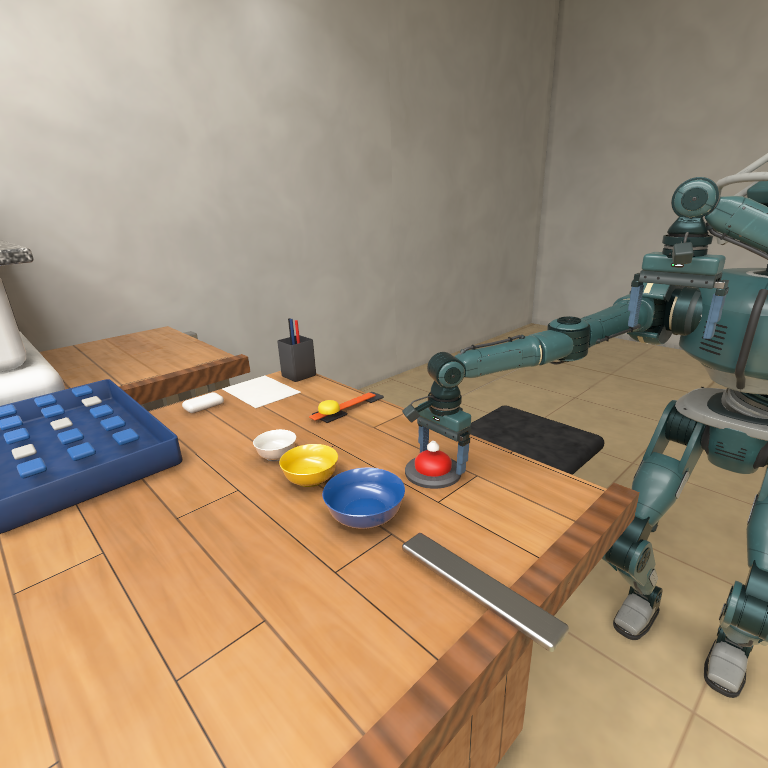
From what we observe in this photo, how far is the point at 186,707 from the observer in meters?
0.568

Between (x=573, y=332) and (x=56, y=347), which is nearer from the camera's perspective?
(x=573, y=332)

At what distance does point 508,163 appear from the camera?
4083 mm

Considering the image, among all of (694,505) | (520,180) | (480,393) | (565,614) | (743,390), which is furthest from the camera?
(520,180)

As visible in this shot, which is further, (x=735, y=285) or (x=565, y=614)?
(x=565, y=614)

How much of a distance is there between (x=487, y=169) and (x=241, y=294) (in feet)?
8.056

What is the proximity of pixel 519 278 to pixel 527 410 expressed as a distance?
81.53 inches

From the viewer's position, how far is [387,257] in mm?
3375

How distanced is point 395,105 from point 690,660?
327.8 cm

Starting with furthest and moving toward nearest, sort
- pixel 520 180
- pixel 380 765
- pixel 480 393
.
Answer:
pixel 520 180 > pixel 480 393 > pixel 380 765

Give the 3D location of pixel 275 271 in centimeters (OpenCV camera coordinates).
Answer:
(-64.8, -67.2, 278.1)

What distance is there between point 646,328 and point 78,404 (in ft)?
5.215

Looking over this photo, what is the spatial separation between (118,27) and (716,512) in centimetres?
333.3

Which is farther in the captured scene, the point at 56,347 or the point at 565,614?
the point at 56,347

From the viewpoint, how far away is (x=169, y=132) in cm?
221.1

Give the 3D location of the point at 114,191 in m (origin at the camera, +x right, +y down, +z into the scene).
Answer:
(-1.227, -0.876, 2.118)

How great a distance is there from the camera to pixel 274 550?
0.816m

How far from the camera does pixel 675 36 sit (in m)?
3.515

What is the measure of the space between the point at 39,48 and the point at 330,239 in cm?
159.0

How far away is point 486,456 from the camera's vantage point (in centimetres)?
108.1

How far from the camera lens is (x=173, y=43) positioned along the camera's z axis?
6.995 ft

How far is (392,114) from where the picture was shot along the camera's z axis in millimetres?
3085

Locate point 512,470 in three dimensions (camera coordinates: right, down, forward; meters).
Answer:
(0.283, 0.190, 1.023)
